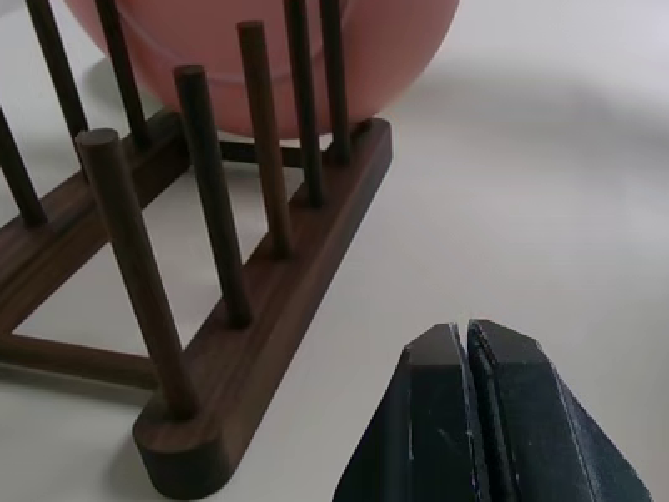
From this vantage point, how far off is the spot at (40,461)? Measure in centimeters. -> 19.3 cm from the camera.
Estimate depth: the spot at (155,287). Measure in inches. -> About 6.7 in from the camera.
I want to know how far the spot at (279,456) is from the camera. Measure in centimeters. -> Close to 18.8 cm.
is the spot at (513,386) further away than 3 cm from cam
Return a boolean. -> True
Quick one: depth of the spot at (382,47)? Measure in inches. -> Roughly 11.4 in from the viewpoint.
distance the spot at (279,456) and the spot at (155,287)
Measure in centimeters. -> About 6.0 cm, straight-line.
